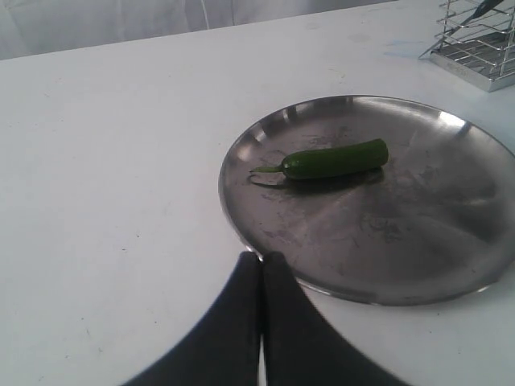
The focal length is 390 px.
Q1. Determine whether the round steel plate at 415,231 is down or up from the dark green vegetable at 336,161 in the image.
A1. down

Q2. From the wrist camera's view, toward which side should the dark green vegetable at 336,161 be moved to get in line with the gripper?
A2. left

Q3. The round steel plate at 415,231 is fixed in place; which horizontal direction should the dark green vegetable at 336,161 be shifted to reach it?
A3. right

